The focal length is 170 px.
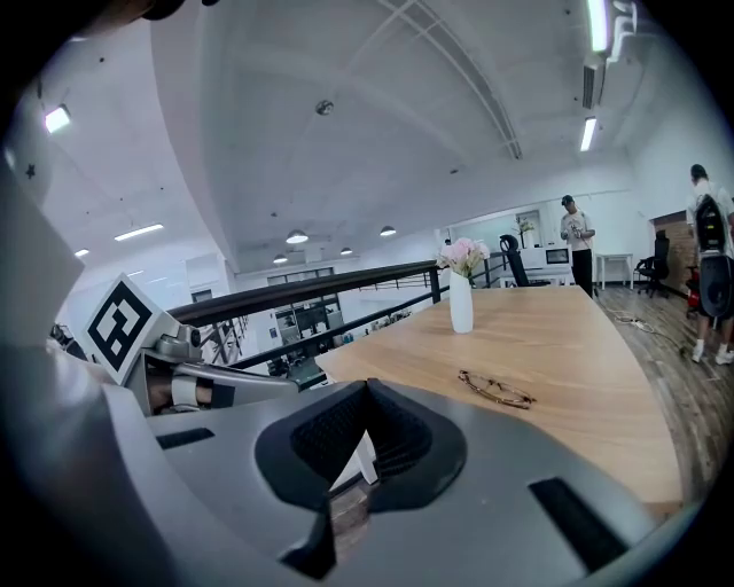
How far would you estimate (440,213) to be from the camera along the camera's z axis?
4.912 m

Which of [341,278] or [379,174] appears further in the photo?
[379,174]

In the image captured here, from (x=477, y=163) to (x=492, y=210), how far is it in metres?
1.308

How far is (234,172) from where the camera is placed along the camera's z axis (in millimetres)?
2150

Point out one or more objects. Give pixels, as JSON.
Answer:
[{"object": "glasses", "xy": [497, 391]}]

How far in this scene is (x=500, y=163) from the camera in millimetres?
3202

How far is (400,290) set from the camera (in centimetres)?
588.6

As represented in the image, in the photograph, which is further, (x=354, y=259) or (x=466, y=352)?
(x=354, y=259)

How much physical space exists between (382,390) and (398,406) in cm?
2.1

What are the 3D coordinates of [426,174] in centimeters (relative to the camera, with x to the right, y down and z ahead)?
(142.3, -299.5, 374.8)

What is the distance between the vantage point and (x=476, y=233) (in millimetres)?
4659

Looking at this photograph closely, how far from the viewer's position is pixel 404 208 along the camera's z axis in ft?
16.870

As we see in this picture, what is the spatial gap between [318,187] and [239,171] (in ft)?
5.463

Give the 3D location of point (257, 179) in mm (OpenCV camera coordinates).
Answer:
(-2083, -2122, 2536)

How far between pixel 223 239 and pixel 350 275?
3.166 m

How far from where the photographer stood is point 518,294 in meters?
0.771

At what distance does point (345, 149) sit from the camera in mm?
2559

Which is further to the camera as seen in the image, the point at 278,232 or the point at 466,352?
the point at 278,232
